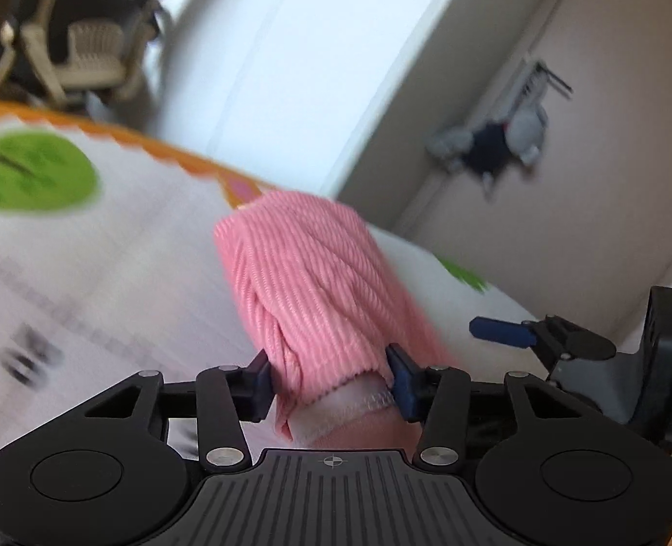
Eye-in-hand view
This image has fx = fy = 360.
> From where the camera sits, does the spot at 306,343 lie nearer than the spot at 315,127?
Yes
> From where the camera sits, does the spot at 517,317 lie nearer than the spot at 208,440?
No
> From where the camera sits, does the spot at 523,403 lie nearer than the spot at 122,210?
Yes
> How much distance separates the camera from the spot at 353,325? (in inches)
About 5.4 inches
